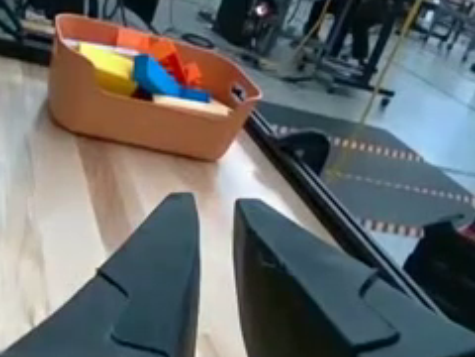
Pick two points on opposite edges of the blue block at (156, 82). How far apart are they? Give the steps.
Real size: about 4.7 cm
Endpoints: (135, 61), (170, 96)
Size in pixels = sqrt((170 - 135)^2 + (96 - 61)^2) = 49 px
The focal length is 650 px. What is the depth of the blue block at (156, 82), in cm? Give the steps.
Distance from the camera = focal length * real size / size in pixels = 650 * 4.7 / 49 = 62.3 cm
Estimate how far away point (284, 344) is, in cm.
8.1
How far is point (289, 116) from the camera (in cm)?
405.0
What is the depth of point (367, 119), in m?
4.567
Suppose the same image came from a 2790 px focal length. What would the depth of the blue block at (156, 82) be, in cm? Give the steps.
Distance from the camera = focal length * real size / size in pixels = 2790 * 4.7 / 49 = 267.6 cm
